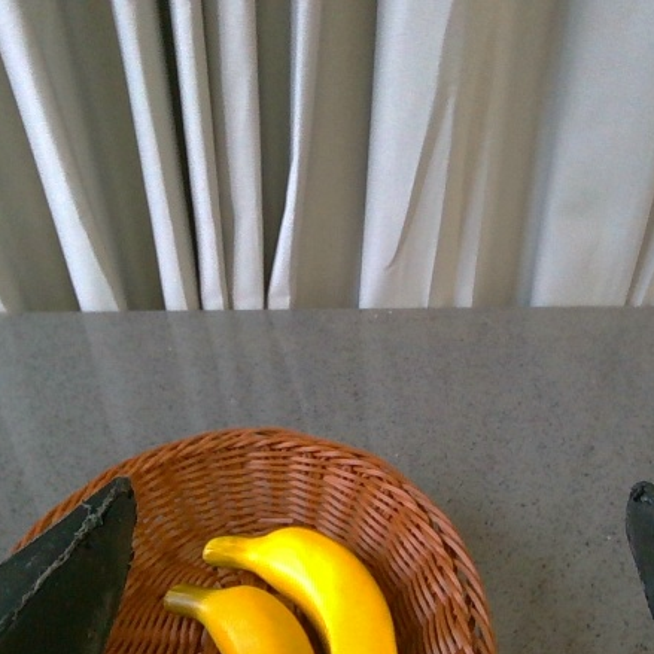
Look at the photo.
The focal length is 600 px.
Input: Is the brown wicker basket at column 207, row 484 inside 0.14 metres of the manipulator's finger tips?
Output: No
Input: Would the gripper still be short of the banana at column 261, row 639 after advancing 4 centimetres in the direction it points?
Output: Yes
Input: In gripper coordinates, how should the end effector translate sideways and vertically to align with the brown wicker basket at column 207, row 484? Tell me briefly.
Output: Move 0.086 metres to the left and 0.180 metres down.
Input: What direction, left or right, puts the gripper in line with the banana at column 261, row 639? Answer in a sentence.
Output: With respect to the fingers, the banana at column 261, row 639 is located on the left.
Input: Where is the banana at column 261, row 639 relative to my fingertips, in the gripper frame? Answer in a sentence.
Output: Shift 0.041 metres to the left, 0.180 metres down and 0.098 metres forward.
